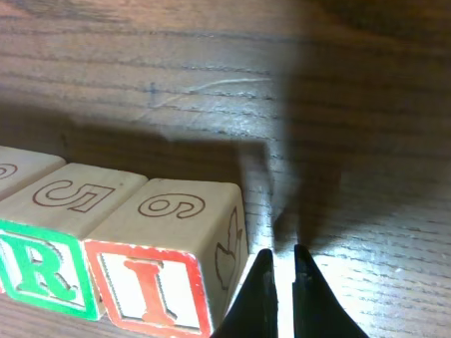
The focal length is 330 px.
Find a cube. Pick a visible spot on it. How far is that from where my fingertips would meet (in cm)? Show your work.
Where the fingertips would meet: pixel (273, 275), depth ≈ 9.5 cm
Cube: pixel (168, 248), depth ≈ 7.2 cm
Ahead = object depth − fingertip depth = 7.2 − 9.5 = -2.3 cm
Right of the fingertips ≈ -2.3 cm
Down from the fingertips ≈ -1.4 cm
Total distance = √(ahead² + right² + down²) = √((-2.3)² + (-2.3)² + (-1.4)²) = 3.5 cm
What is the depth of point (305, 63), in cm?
7.7
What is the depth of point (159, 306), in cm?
8.0
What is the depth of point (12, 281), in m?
0.087
